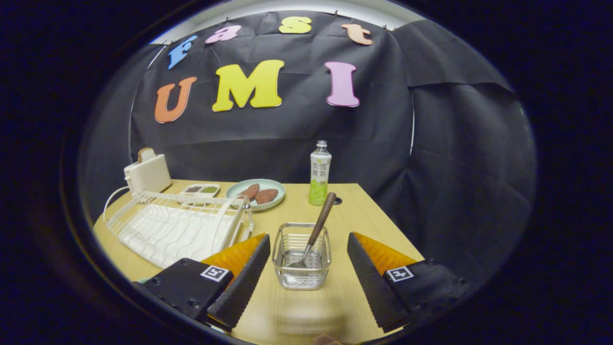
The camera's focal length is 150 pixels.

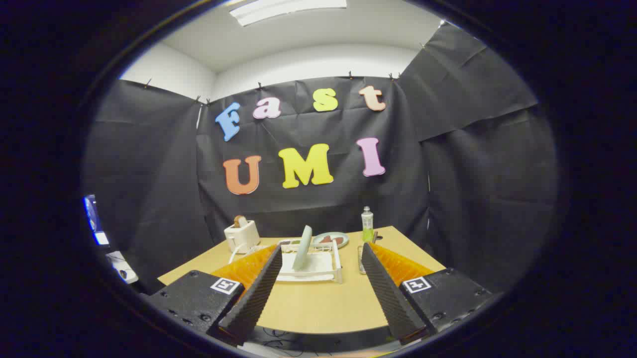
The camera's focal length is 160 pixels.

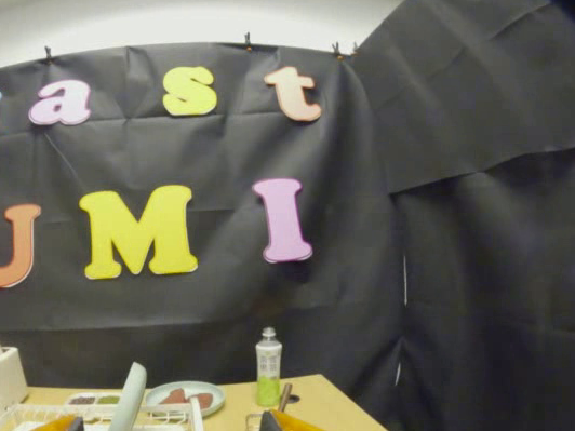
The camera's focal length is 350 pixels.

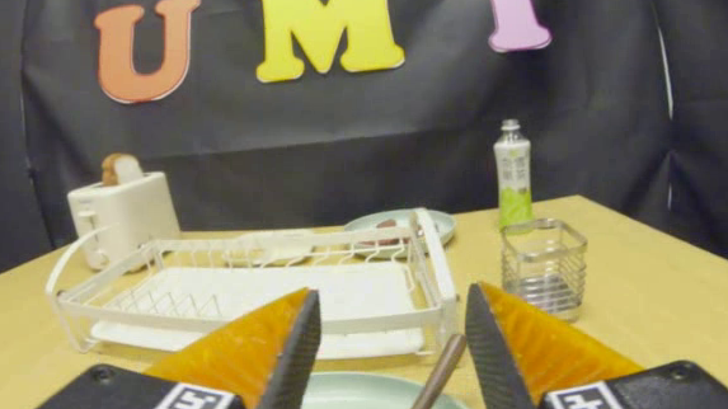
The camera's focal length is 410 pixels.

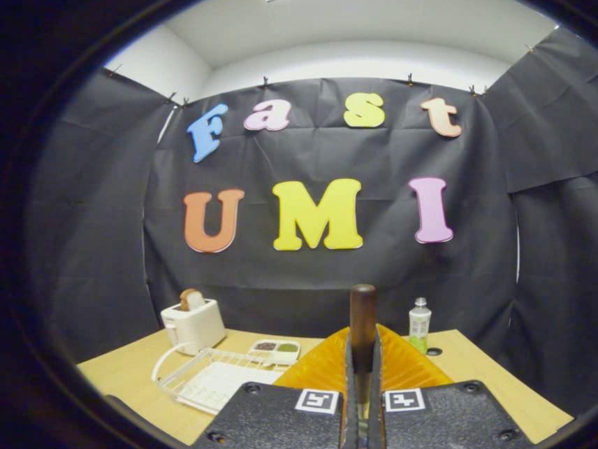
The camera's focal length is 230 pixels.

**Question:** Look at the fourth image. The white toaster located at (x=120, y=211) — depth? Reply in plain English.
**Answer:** It's roughly 583 mm from the lens.

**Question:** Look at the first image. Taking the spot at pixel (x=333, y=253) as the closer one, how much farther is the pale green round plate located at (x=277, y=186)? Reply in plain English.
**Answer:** The pale green round plate located at (x=277, y=186) sits 284 mm further back.

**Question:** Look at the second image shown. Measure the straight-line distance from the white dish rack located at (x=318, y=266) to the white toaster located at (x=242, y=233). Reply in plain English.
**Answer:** It's about 432 mm.

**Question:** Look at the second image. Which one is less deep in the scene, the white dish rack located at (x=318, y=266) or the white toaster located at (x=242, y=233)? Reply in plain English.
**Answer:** Looks like the white dish rack.

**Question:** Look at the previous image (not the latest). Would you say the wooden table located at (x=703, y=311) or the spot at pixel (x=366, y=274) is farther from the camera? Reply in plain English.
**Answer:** It's the spot at pixel (x=366, y=274).

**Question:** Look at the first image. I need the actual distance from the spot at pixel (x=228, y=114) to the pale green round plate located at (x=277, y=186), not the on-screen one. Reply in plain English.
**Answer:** Somewhere around 454 mm.

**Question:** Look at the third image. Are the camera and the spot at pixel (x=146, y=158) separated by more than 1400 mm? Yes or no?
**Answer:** no

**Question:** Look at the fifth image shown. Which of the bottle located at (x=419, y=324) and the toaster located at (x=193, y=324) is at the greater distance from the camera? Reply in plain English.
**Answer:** The toaster sits farther back.

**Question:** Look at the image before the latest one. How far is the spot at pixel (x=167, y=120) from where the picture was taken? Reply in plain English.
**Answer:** 890 mm, roughly.

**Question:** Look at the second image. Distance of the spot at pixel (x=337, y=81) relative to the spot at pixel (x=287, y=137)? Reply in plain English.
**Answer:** Roughly 719 mm.

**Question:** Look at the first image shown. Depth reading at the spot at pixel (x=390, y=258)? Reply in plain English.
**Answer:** Estimated at 88 mm.

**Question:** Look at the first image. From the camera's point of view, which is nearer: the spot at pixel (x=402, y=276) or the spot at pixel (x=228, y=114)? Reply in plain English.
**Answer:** The nearer one is the spot at pixel (x=402, y=276).

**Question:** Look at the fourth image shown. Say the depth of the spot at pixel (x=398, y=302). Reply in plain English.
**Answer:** 454 mm or so.

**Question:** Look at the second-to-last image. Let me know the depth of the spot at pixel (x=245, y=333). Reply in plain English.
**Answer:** Estimated at 117 mm.

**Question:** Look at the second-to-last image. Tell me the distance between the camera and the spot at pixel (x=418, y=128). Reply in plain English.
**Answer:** 902 mm or so.

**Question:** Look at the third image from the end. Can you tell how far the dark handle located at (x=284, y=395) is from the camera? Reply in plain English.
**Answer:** Somewhere near 690 mm.

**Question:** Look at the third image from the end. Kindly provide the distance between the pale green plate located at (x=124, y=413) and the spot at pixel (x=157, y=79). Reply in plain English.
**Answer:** I get 1183 mm.

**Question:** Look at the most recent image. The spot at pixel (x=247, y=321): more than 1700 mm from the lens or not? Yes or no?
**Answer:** no

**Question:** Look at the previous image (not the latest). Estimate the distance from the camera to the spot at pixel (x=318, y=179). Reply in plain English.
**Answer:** About 933 mm from the camera.

